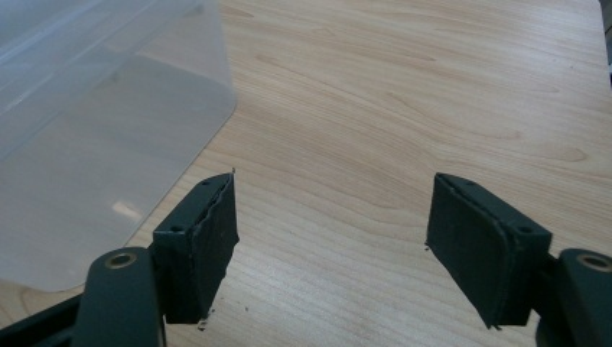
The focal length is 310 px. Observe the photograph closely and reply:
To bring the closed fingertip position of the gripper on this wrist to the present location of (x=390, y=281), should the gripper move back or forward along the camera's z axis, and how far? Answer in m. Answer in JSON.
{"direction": "forward", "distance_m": 0.054}

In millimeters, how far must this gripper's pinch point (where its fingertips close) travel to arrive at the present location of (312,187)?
87

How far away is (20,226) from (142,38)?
0.09 meters

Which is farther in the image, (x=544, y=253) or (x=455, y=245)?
(x=455, y=245)

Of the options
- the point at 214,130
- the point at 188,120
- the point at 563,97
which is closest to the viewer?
the point at 188,120

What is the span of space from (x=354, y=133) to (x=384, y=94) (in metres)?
0.05

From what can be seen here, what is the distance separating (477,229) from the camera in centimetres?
7.7

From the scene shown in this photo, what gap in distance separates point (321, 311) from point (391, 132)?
13.1cm

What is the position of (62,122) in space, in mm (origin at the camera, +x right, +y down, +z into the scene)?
(-94, -20, 120)

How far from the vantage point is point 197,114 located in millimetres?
197

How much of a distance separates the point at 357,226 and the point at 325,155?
0.05 meters

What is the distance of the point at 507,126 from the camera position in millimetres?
229

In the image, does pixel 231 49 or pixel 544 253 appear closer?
pixel 544 253

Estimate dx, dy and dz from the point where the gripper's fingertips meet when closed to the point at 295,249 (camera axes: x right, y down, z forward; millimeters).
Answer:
(-15, 36, 64)

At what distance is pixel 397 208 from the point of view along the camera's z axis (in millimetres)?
191

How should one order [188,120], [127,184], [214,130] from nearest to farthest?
[127,184] < [188,120] < [214,130]

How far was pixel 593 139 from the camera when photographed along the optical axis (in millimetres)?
222

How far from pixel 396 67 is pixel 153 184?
0.21 meters

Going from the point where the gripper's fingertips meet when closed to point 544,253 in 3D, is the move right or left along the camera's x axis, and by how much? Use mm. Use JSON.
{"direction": "right", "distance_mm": 42}

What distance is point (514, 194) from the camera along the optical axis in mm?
197

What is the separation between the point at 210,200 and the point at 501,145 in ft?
0.70

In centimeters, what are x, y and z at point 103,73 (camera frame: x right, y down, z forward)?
(-8.0, -4.0, 12.4)

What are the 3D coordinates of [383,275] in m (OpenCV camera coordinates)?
(0.042, 0.055, 0.168)

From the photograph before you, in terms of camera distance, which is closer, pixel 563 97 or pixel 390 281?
pixel 390 281

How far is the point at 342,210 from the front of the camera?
0.623ft

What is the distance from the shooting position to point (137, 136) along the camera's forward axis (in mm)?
158

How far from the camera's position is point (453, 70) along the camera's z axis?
0.26m
